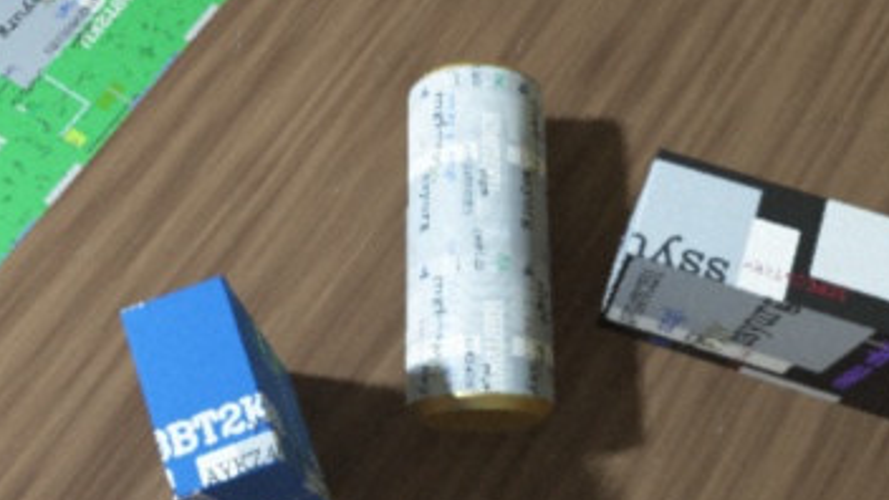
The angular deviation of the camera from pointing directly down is 20 degrees.
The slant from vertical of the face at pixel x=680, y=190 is 90 degrees.
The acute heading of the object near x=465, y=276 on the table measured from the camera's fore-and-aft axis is 3 degrees.
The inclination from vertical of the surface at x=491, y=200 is 80 degrees.
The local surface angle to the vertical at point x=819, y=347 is 0 degrees.
